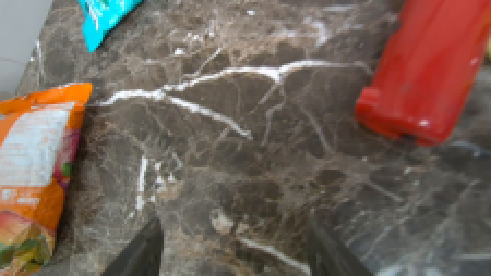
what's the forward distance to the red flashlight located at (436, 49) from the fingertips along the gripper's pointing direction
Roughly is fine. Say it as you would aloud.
Three centimetres
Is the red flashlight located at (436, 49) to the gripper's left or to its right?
Right
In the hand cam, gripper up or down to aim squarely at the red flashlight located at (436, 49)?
Up
